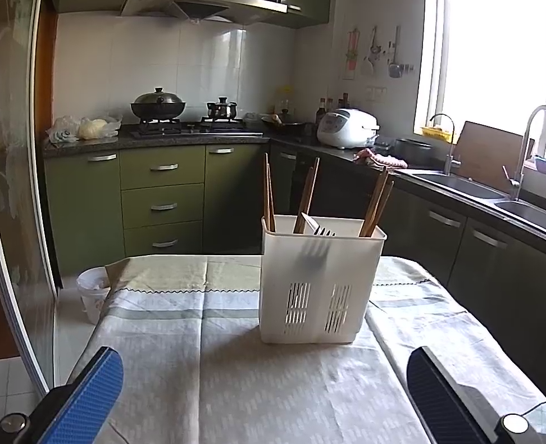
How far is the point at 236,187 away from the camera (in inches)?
79.39

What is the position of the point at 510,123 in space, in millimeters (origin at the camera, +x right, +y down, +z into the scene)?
(1154, -509, 1348)

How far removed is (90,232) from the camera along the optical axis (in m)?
1.664

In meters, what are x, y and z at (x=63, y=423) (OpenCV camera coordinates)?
(-0.052, 0.049, 0.064)

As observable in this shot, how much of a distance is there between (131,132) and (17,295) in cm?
126.5

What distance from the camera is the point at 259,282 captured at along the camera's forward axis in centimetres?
58.1

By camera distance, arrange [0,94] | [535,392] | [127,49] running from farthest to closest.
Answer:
[127,49], [0,94], [535,392]

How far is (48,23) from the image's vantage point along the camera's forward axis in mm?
1475

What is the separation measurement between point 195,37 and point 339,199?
152.2cm

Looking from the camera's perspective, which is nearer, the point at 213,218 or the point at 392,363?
the point at 392,363

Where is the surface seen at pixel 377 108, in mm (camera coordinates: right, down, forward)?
(631, -700, 1966)

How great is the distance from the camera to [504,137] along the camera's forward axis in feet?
4.300

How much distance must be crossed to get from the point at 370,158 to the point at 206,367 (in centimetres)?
116.2

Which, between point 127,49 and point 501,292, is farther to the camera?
point 127,49

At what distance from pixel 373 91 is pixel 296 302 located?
74.66 inches

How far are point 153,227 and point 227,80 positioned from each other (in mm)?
1185

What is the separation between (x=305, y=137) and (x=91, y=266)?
1.446 meters

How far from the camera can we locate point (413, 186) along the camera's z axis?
1169mm

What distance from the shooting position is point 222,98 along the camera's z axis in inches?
82.84

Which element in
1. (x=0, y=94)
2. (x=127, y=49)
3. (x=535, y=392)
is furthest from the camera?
(x=127, y=49)

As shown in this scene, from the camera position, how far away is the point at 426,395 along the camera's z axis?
0.086m

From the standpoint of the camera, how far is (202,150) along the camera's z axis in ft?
5.998

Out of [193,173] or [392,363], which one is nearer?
[392,363]
